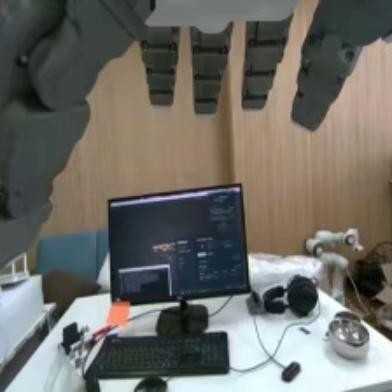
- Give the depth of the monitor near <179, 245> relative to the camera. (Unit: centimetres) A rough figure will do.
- It's 95 cm away.
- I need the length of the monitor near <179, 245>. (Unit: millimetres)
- Looks like 538 mm.
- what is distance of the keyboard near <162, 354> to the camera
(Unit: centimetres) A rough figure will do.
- About 78 cm from the camera.
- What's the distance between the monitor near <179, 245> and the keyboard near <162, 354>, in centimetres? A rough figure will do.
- Close to 30 cm.
